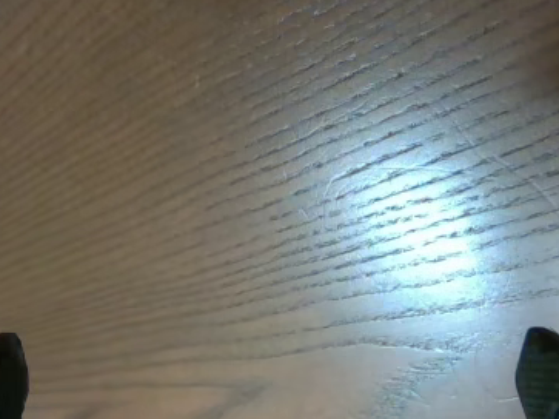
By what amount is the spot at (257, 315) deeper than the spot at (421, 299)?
Around 2.7 centimetres deeper.

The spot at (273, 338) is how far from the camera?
Its depth is about 19.9 centimetres.

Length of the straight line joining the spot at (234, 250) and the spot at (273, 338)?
Estimated: 4.2 centimetres.

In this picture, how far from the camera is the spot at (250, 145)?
15.8 centimetres from the camera.

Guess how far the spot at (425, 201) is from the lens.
14.9 centimetres or so.

